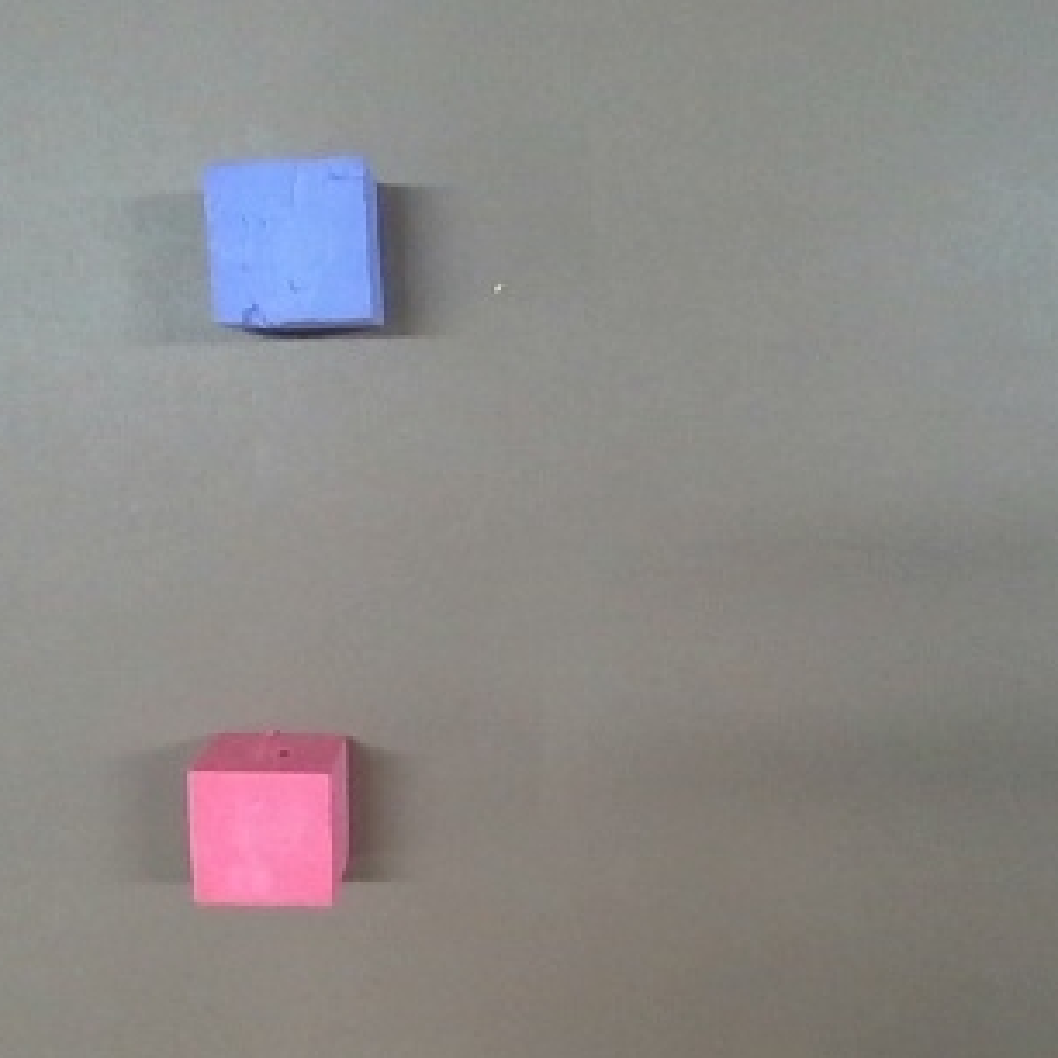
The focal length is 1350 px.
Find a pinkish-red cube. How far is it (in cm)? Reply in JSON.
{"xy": [267, 821], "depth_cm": 55.7}
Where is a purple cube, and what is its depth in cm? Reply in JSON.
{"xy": [295, 236], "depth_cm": 50.1}
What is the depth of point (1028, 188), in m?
0.55
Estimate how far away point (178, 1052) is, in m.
0.64
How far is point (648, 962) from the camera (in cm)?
63.0
